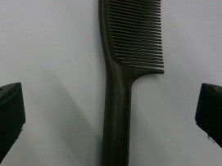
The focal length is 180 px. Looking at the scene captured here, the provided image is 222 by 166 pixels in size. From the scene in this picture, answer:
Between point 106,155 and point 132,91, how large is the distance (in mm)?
51

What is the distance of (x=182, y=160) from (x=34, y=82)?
13.0 cm

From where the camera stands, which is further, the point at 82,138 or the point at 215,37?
the point at 215,37

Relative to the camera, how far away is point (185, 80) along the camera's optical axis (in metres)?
0.152

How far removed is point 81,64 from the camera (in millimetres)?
135

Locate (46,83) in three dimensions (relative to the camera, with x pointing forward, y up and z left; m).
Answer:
(0.129, -0.001, 0.048)

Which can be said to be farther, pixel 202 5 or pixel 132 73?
pixel 202 5

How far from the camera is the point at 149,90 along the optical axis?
14.5cm

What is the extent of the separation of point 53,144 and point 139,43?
0.100m

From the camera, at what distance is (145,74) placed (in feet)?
0.450

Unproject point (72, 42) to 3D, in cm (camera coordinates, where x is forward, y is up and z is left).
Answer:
(13.5, 3.1, 3.0)

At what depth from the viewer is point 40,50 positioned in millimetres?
129

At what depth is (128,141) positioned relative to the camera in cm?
12.5

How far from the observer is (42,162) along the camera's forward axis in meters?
0.125

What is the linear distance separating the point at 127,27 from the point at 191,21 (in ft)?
0.197

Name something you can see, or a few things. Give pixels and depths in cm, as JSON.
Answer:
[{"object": "comb", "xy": [122, 81], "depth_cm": 12.6}]

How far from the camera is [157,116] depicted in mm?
145
